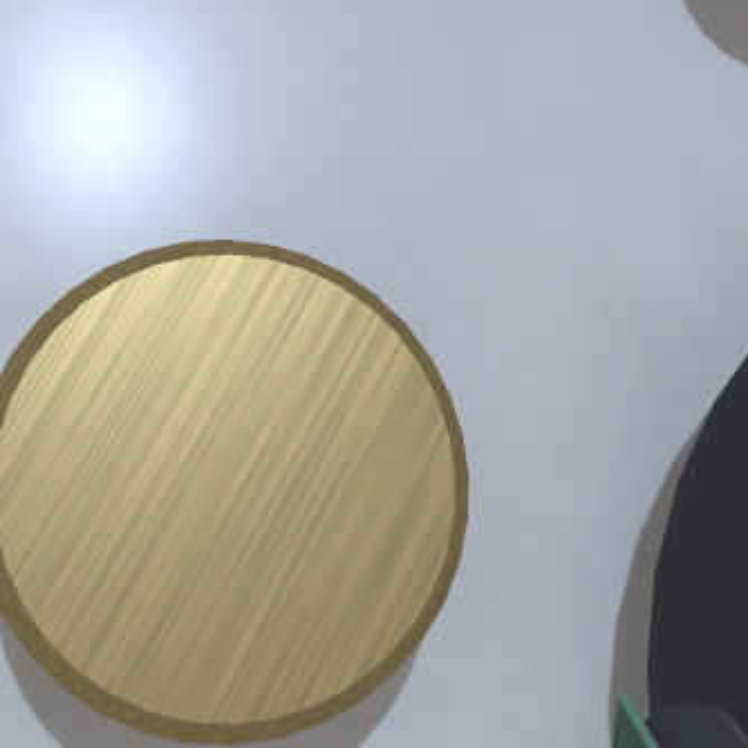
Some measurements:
What forward advance puts the fingertips level with the can, in cm?
Answer: 4.4 cm
you're the gripper. is point (x=256, y=361) less than 4.8 cm from your fingertips?
Answer: no
how far left or right do the fingers have to go to be in line with the can
Give it in cm.
Answer: right: 0.1 cm
